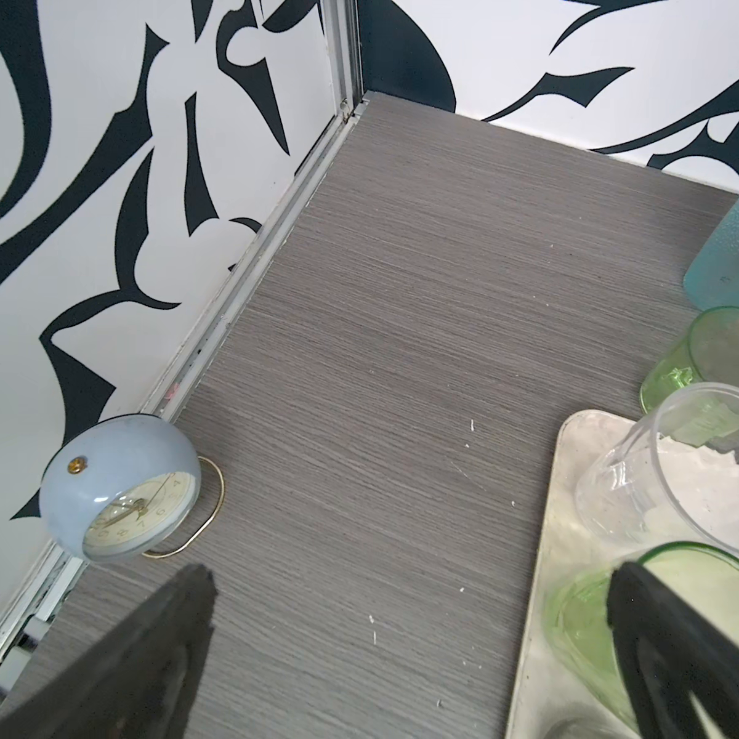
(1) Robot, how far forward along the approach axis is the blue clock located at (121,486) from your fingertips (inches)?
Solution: 4.9 inches in the pointing direction.
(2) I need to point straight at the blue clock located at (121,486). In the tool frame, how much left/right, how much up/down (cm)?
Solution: It's 16.9 centimetres left and 8.9 centimetres down.
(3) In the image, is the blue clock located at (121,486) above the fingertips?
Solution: Yes.
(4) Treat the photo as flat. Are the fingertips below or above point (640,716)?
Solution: The fingertips appear above point (640,716) in the photo.
